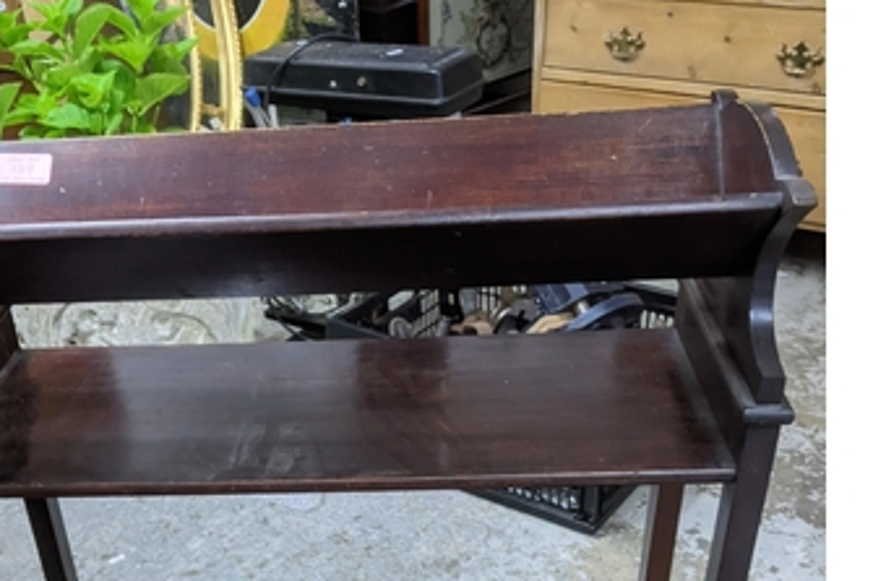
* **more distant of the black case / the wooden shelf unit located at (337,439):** the black case
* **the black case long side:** 337 millimeters
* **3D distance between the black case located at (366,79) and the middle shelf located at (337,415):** 1181 millimeters
